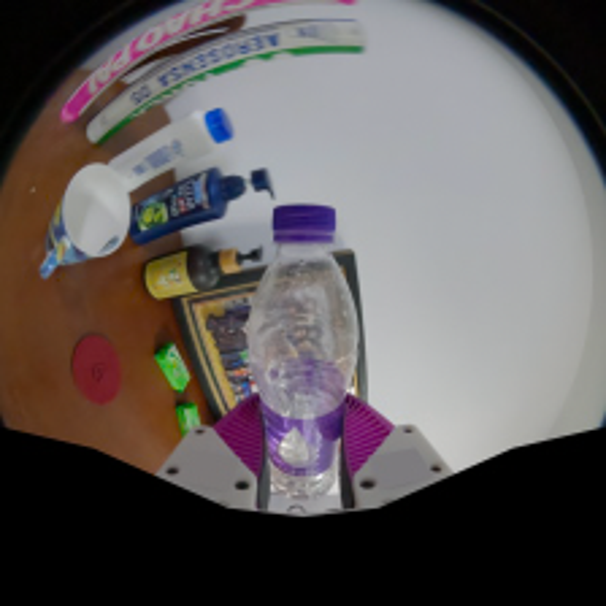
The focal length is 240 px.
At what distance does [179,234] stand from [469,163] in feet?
2.269

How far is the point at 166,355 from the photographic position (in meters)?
0.333

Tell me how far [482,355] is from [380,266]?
423mm

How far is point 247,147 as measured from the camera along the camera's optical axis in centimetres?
40.1

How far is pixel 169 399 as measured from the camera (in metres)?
0.337

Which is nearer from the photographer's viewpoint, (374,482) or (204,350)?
(374,482)

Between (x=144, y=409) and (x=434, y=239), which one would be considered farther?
(x=434, y=239)

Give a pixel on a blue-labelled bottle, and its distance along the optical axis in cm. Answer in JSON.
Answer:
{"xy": [185, 196], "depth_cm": 26.5}

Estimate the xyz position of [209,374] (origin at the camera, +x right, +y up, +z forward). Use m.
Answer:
(-0.191, -0.147, 0.433)

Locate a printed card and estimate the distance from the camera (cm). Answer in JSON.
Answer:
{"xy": [223, 339], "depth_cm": 42.8}

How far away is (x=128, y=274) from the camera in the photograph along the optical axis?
0.945ft

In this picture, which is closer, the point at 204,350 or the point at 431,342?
the point at 204,350

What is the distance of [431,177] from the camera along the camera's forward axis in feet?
1.315

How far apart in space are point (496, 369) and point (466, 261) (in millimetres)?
391

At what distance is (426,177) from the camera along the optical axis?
402 millimetres

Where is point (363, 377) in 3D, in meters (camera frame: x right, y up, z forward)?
(0.121, -0.155, 0.457)

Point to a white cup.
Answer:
[98,209]

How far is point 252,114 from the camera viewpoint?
377mm

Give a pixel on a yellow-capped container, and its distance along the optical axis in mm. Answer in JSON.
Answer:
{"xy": [185, 271], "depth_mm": 302}

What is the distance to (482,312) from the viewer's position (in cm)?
47.9

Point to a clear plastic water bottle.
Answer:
(304, 339)

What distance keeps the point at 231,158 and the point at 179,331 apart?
1.203 feet

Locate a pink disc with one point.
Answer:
(101, 366)
